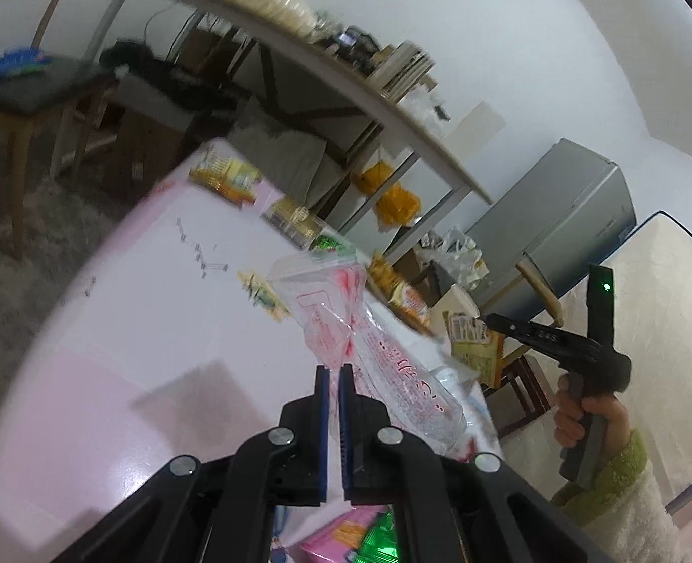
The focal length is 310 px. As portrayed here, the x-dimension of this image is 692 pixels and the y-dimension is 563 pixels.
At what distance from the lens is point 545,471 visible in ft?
3.617

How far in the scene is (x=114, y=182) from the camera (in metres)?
0.789

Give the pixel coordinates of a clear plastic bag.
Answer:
(358,325)

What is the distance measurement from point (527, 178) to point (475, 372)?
2.039 m

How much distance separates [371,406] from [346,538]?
0.449 ft

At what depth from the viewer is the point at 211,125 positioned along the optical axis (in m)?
0.852

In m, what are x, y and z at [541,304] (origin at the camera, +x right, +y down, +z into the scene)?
(1.230, 0.121, 1.686)

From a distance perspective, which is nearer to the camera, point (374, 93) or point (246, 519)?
point (246, 519)

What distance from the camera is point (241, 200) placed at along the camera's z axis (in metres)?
0.372

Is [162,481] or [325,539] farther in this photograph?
[325,539]

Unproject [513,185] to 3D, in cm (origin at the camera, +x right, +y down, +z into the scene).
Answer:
(119.7, -69.9, 192.4)

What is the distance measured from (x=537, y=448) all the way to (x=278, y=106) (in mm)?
2183

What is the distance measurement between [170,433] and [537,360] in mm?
1854

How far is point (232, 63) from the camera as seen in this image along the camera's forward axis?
133.9 cm

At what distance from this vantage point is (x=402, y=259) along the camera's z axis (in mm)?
1706

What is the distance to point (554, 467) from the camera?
42.58 inches

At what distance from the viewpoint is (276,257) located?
355 millimetres

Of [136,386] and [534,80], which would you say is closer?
[136,386]
